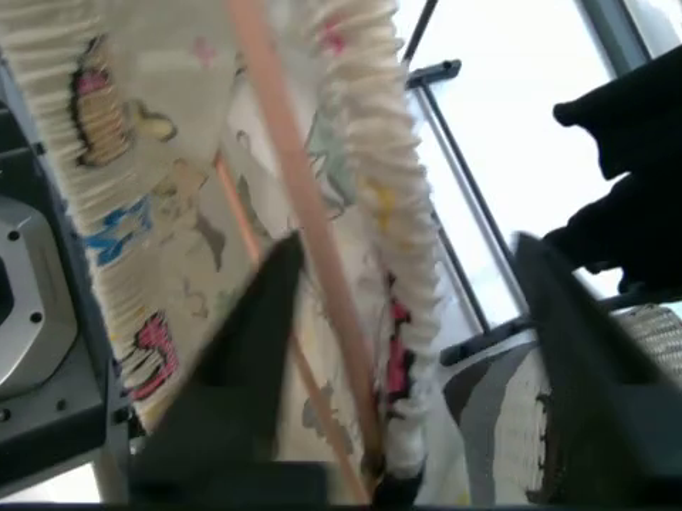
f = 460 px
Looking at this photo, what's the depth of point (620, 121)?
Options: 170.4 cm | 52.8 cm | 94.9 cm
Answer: 52.8 cm
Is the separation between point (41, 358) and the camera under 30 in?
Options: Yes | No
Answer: Yes
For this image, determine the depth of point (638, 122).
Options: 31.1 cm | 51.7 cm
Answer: 51.7 cm
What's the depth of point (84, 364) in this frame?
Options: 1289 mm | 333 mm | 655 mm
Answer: 333 mm
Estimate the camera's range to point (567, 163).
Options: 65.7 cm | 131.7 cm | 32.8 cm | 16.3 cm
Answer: 131.7 cm
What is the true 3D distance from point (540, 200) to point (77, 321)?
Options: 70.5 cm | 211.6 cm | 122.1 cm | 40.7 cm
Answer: 122.1 cm
